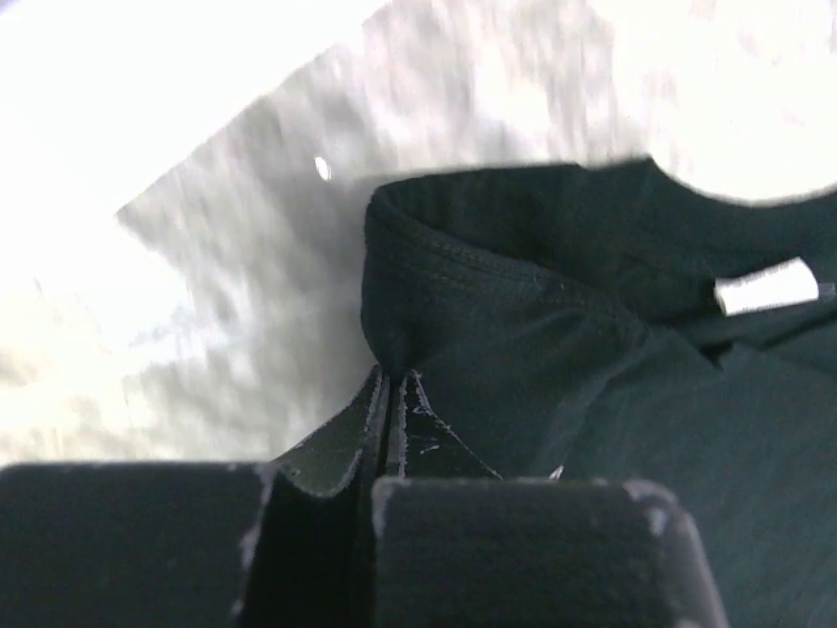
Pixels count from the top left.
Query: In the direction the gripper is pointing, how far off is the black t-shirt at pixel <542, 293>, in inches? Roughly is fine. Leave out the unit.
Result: 1
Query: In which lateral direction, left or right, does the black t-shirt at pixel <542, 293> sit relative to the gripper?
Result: right
